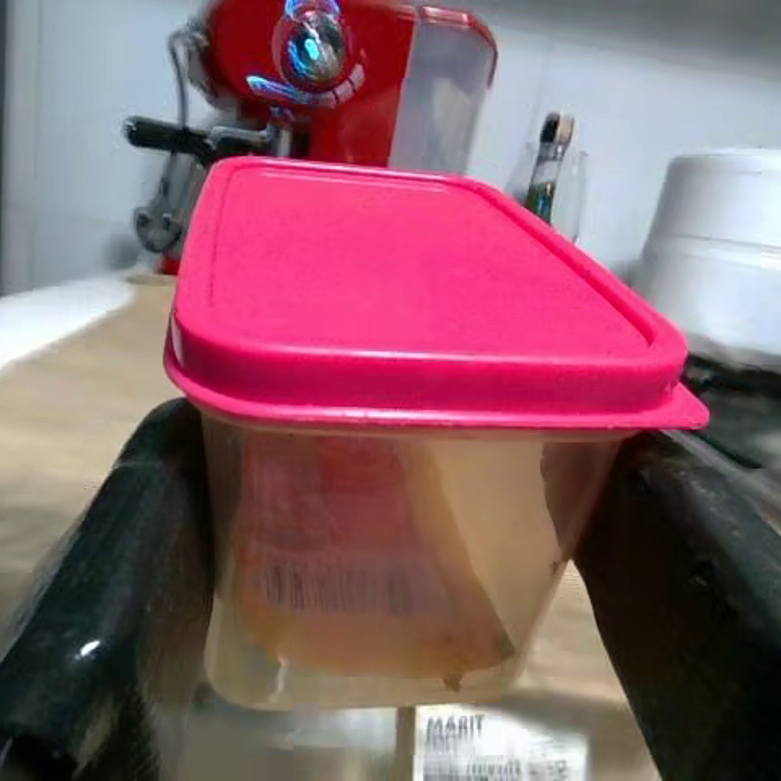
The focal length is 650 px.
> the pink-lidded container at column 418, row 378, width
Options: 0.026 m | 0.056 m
0.056 m
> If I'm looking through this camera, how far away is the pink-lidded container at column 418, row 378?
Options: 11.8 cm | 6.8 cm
6.8 cm
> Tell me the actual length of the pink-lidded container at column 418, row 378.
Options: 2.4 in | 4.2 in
4.2 in
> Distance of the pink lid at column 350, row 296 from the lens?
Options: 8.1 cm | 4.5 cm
8.1 cm
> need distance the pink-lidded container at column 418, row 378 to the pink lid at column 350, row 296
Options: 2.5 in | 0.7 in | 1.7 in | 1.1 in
0.7 in
